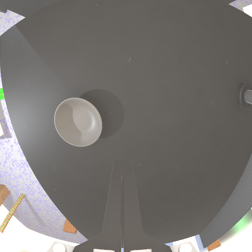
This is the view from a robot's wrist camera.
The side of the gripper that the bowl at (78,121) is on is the left.
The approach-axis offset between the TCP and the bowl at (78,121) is 23 cm.
